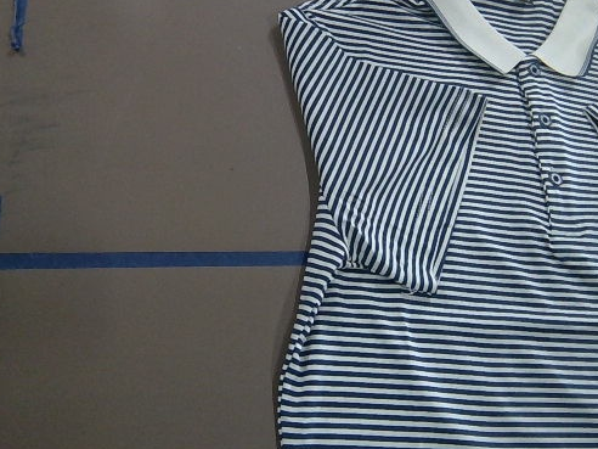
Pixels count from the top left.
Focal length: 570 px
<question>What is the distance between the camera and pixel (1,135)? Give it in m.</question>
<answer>Maybe 0.364 m.</answer>
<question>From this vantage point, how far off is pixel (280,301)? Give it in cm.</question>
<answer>About 36.9 cm from the camera.</answer>
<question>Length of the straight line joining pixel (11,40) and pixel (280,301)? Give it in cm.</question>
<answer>It's about 25.9 cm.</answer>
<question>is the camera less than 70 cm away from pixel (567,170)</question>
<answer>yes</answer>
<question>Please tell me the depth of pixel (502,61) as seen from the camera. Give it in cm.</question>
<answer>It's about 47.2 cm away.</answer>
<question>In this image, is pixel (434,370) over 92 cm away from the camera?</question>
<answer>no</answer>
